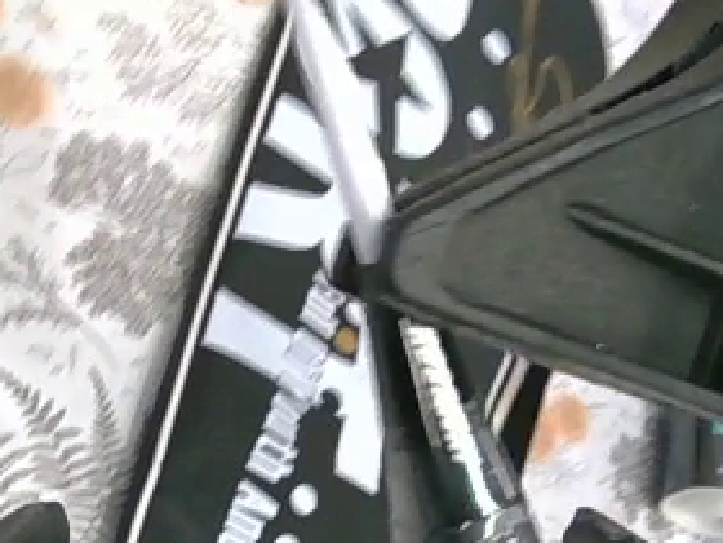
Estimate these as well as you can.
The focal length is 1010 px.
Operator: Looking at this photo, is point (719, 96) or point (11, 502) farther from where the picture was taken?
Robot: point (11, 502)
Operator: Point (132, 446) is how far from the camera?
Robot: 40.1 cm
Operator: what is distance of point (566, 275) to the camera
Robot: 16.9 cm
Operator: Please identify which of point (215, 151) and point (481, 531) is nearest the camera.
Robot: point (481, 531)
Operator: Is the camera more than 70 cm away from point (202, 228)? Reply YES or NO.
Robot: NO
